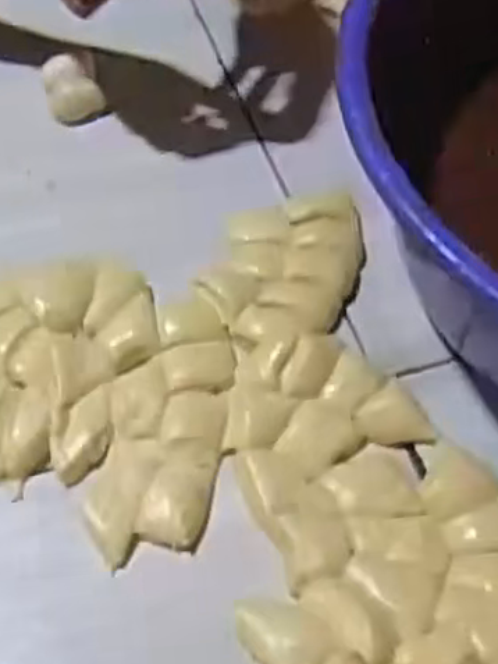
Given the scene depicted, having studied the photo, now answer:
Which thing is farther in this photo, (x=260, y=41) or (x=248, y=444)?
(x=260, y=41)

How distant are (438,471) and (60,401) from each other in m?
0.216

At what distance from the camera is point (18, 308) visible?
0.570 m

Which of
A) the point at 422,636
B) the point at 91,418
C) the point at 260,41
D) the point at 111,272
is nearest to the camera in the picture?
the point at 422,636

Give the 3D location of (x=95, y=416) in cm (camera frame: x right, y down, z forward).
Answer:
(-8.8, 4.9, 52.9)

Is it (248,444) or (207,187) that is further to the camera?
(207,187)

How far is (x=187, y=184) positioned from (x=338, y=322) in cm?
26.5

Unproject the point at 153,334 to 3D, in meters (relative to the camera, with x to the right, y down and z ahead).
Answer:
(-0.058, 0.002, 0.563)

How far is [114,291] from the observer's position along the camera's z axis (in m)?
0.576

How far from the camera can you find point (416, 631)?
1.529ft

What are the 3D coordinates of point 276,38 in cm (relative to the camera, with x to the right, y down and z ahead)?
(2.0, -23.0, 72.9)

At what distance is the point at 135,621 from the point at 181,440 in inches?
4.04

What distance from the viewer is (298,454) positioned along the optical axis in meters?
0.528

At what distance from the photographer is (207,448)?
52.6 centimetres

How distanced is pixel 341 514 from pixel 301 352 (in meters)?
0.097

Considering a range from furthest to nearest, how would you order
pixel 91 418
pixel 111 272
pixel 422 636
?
pixel 111 272, pixel 91 418, pixel 422 636

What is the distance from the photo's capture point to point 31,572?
49.2cm

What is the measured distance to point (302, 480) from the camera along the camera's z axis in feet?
1.708

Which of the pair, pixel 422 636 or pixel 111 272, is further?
pixel 111 272

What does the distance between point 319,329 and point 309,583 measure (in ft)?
0.512

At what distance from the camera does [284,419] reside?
21.16 inches

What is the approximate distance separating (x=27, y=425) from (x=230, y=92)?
316 mm

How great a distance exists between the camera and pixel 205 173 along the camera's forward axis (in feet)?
2.628
